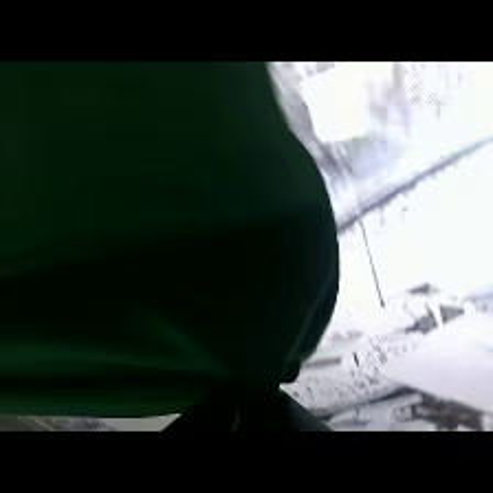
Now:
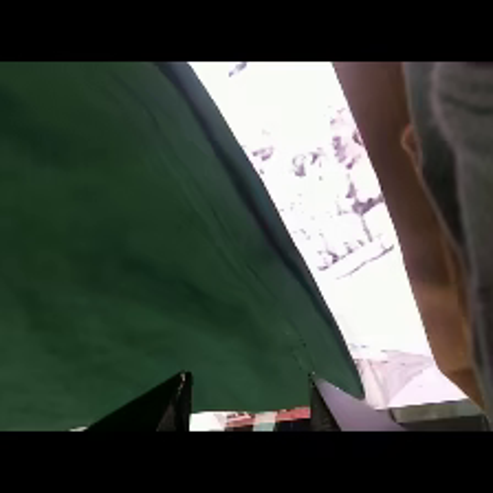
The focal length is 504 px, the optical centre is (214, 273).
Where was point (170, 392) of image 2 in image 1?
on the gripper
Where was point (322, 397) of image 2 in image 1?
on the gripper
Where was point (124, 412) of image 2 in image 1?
on the gripper
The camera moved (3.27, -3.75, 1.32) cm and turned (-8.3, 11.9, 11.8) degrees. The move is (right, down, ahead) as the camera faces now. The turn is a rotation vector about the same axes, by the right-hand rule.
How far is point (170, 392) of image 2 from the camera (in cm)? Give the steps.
In image 1: it moves with the camera, so can't triangulate
Estimated depth ≈ 17.2 cm
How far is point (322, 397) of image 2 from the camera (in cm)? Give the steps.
In image 1: it moves with the camera, so can't triangulate
Estimated depth ≈ 17.0 cm
